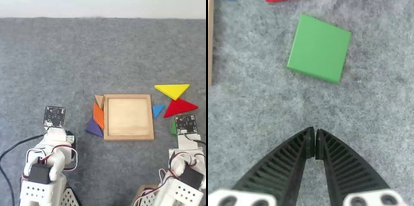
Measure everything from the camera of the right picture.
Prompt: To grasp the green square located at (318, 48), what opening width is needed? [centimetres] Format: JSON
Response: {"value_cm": 3}

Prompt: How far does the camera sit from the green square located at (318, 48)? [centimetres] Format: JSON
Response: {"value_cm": 12}

